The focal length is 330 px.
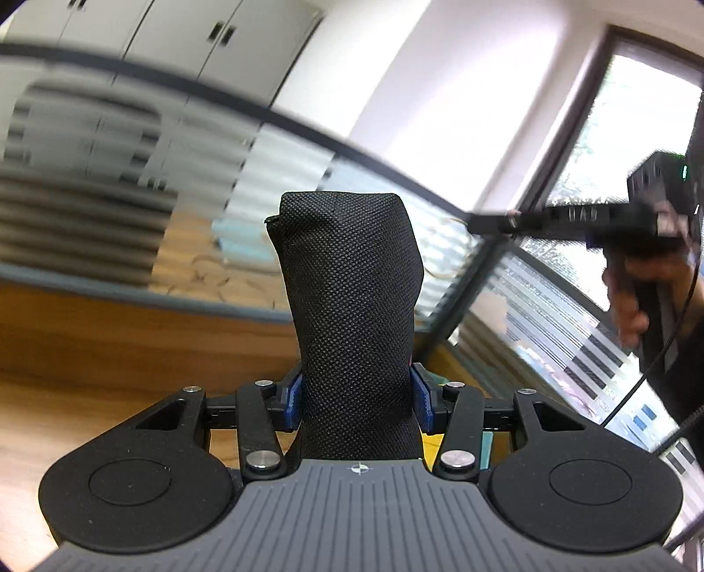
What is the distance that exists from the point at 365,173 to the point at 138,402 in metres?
0.415

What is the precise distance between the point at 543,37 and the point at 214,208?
1861mm

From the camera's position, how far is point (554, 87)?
4.416 ft

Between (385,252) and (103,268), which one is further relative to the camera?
(103,268)

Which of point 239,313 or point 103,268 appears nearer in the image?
point 103,268

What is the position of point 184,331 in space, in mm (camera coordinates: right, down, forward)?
(-213, 48, 358)

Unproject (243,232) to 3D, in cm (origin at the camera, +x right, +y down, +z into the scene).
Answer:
(-12.2, -6.1, 32.7)

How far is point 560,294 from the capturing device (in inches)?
18.33

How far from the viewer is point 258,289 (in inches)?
15.12

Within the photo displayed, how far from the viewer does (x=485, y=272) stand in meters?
0.554

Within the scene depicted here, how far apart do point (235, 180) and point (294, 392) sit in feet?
0.811

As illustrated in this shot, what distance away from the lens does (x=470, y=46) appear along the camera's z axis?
1050 millimetres

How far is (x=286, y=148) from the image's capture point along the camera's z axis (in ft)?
0.947

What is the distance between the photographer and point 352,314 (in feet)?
0.372

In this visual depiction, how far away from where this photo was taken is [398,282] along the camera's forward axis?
0.123 meters

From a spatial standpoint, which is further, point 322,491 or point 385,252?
point 385,252

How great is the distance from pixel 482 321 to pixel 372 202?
0.506 meters

